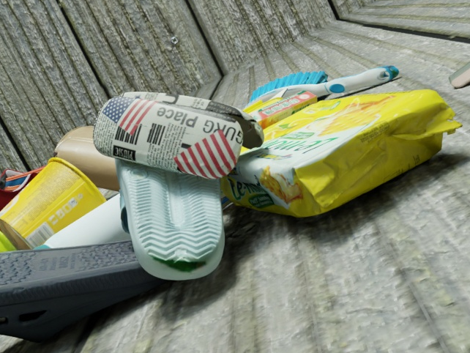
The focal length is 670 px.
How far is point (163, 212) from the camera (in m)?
0.607
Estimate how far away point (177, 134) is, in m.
0.611
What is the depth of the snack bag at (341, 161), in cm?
64.9
